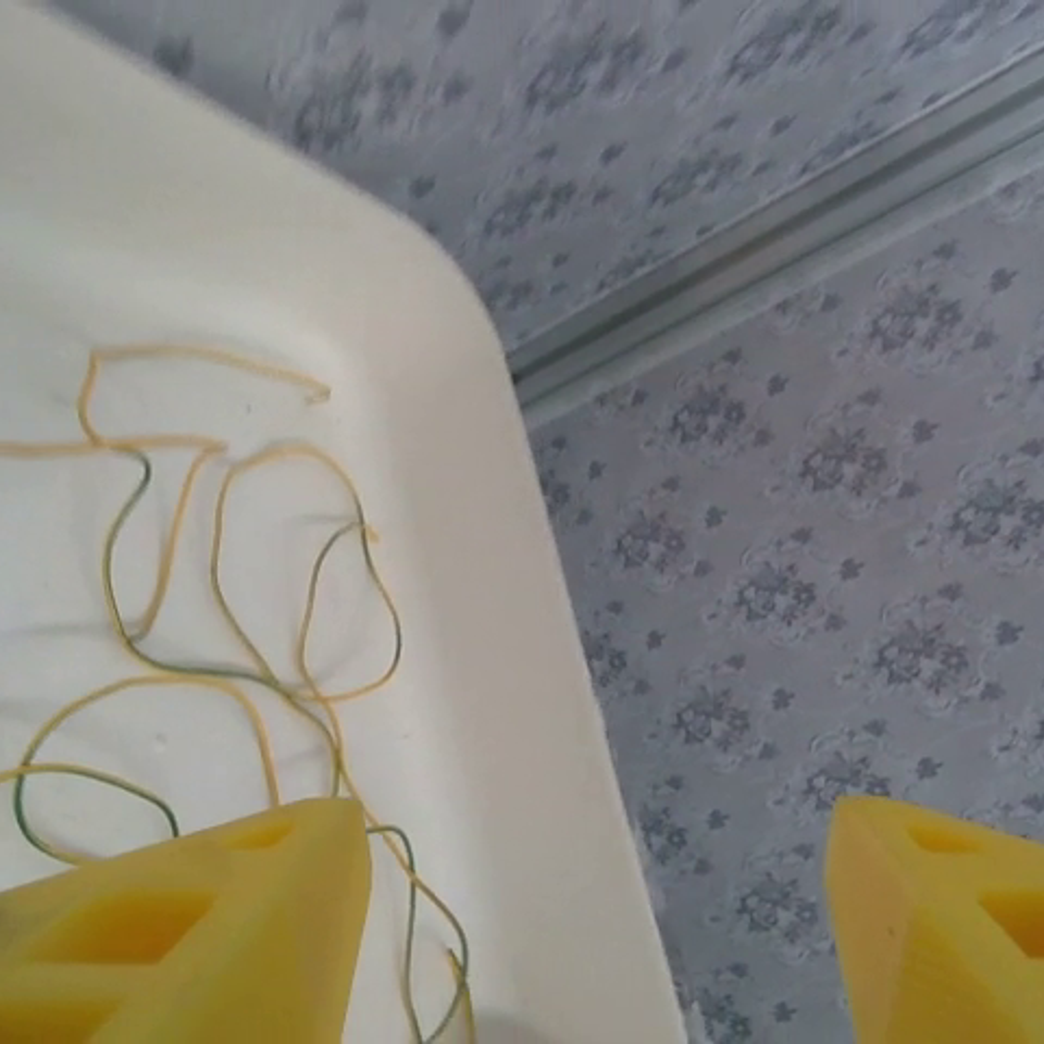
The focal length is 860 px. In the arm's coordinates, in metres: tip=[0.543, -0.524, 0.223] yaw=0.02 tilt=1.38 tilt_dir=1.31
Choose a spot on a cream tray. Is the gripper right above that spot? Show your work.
Cream tray: pixel (53, 218)
Where the gripper would land: left of the image
Error right in the image ≈ -0.073 m (measured in the arm's xy plane; from this camera angle, the point appears right of the landing spot)
Error up in the image ≈ 0.215 m
Image right, in the arm's axes = (cos(yaw), sin(yaw)) = (cos(0.02), sin(0.02)) = (1.000, 0.020)
Image up, in the arm's axes = (-sin(yaw), cos(yaw)) = (-0.020, 1.000)
Move = error right × image right + error up × image up = -0.073 × (1.000, 0.020) + 0.215 × (-0.020, 1.000) = (-0.077, 0.214) m
Target = tip + move = (0.543, -0.524) + (-0.077, 0.214) = (0.466, -0.310) m
Length of the move = √((-0.077)² + 0.214²) = 0.227 m
Lined up (within 0.02 m)? 0.227 ≥ 0.02, so no
